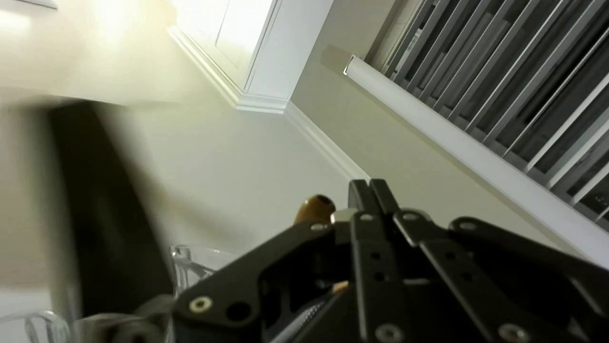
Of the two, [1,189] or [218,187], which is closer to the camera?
[1,189]

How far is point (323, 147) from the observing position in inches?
70.42

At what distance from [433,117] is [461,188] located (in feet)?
0.986

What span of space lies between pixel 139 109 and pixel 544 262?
4.853 feet

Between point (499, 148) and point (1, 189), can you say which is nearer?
point (1, 189)

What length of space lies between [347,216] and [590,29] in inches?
53.86

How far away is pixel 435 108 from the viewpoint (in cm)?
147.0

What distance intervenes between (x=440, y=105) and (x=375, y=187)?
1.425 metres

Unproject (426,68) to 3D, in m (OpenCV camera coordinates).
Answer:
(0.507, -0.440, 1.486)

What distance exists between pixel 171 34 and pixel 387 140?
151.3 cm

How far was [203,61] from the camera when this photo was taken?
6.393 ft

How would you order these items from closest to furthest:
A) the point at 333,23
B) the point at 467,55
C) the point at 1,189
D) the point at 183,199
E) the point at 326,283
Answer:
the point at 326,283
the point at 1,189
the point at 183,199
the point at 467,55
the point at 333,23

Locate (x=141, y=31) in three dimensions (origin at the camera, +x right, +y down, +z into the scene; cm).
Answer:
(-94.5, -80.4, 199.8)

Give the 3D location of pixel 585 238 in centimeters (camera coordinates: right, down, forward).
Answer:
(85.8, 20.5, 107.5)

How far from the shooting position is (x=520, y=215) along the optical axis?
122.3cm

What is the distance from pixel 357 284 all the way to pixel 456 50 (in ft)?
4.944

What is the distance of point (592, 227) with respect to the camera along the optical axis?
3.485 feet

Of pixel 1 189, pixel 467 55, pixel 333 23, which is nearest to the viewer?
pixel 1 189

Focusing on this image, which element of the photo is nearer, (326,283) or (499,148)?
(326,283)

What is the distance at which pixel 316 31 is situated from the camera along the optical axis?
1767mm

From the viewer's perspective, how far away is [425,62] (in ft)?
4.809

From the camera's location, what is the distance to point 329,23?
177.5 centimetres

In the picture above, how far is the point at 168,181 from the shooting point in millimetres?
1101
